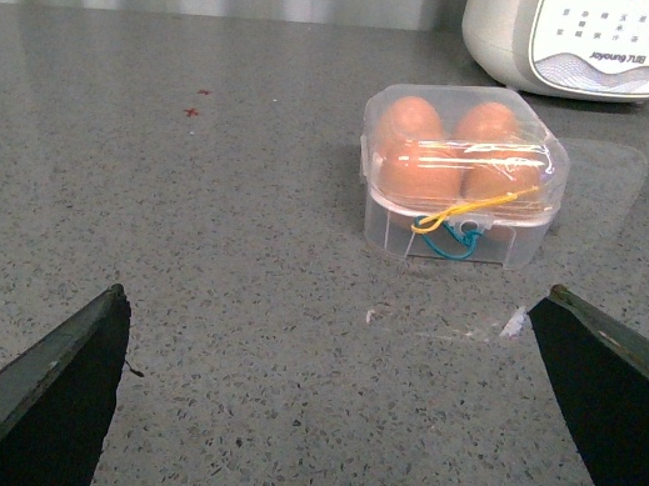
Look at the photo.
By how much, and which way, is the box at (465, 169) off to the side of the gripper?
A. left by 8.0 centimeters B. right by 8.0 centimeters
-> B.
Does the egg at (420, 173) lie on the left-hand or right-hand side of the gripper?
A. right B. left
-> A.
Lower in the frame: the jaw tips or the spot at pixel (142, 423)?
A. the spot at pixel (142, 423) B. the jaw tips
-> A.
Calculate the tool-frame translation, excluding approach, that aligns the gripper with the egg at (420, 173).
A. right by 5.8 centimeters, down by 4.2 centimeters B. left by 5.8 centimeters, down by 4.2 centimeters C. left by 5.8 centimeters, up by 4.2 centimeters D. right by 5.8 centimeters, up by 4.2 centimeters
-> A.
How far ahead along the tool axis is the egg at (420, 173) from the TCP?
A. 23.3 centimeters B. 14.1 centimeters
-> B.
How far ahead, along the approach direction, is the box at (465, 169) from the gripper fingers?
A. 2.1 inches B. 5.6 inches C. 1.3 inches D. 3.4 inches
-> B.
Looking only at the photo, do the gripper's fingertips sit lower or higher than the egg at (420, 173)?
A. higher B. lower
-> B.
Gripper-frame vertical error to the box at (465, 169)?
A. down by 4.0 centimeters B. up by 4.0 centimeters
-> A.
